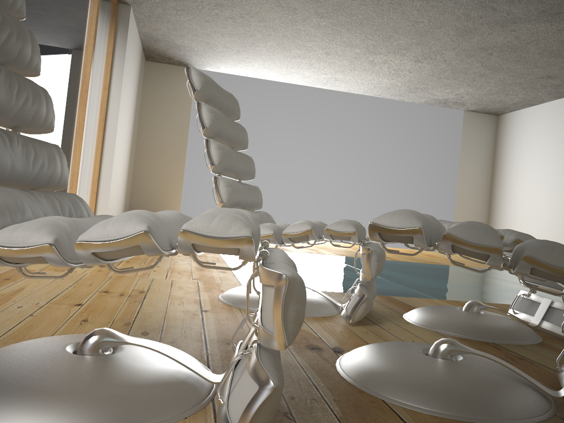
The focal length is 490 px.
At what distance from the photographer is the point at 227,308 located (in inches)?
75.6

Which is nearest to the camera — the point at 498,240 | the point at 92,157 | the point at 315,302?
the point at 498,240

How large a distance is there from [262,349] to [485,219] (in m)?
8.30

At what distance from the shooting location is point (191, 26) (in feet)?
18.7

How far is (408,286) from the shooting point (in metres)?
3.18

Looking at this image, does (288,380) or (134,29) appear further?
(134,29)

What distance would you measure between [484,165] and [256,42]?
4710 mm

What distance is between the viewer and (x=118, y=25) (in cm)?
523

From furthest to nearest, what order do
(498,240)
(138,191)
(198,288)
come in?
1. (138,191)
2. (198,288)
3. (498,240)

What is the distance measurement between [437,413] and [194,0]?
4779mm

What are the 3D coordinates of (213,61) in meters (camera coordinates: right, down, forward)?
(-0.98, -1.94, 7.01)

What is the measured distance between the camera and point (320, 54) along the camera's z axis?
6.24m

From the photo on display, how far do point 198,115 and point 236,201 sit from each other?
0.42 meters

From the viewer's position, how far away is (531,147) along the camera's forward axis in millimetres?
7582

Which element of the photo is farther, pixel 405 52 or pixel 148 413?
pixel 405 52

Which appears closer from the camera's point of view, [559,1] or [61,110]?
[61,110]

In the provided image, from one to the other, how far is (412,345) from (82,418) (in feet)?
2.95

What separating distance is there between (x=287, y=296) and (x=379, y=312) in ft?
4.86

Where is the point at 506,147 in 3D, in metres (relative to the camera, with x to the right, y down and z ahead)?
(3.76, -0.83, 8.18)

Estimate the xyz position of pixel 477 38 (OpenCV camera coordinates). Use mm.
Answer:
(2081, -1684, 5204)

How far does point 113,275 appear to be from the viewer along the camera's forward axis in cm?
243

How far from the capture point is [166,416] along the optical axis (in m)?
0.89

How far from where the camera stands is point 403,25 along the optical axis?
504 centimetres
